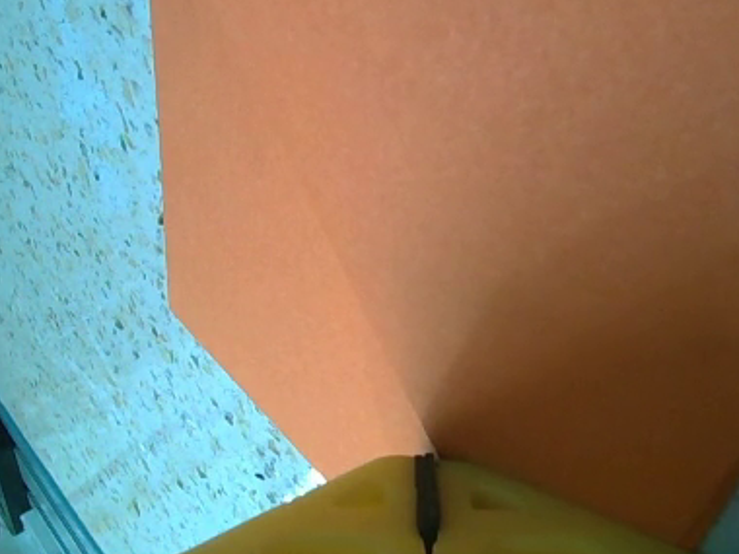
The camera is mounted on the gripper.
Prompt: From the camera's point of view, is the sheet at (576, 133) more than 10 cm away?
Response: no

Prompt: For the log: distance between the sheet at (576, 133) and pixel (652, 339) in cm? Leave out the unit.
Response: 1.8

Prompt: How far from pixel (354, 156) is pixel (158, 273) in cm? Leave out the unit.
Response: 7.4

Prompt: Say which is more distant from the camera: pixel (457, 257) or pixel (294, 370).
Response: pixel (294, 370)

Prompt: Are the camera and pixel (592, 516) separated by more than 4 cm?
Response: yes

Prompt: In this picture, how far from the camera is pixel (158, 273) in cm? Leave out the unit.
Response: 14.5

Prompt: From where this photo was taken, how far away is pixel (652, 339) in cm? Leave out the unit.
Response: 6.1

